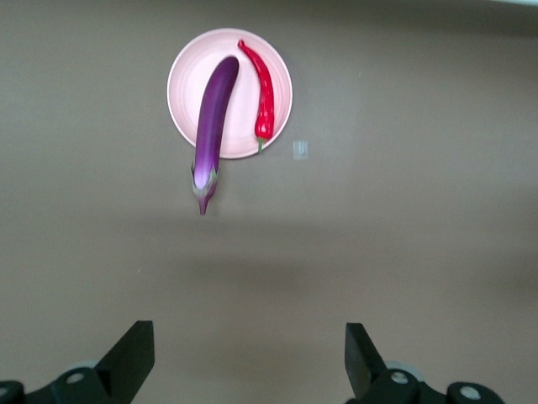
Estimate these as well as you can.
To reach the eggplant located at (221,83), how far do I go left or right, up or down, forward or back?
(A) 2.6 inches to the left, 8.6 inches down and 13.8 inches forward (B) 2.6 inches to the right, 8.6 inches up and 13.8 inches forward (C) 2.6 inches to the right, 8.6 inches down and 13.8 inches forward (D) 2.6 inches to the left, 8.6 inches up and 13.8 inches forward
(D) 2.6 inches to the left, 8.6 inches up and 13.8 inches forward
Distance of the curved red chili from the gripper fingertips?
(A) 33.2 inches (B) 15.7 inches
(B) 15.7 inches
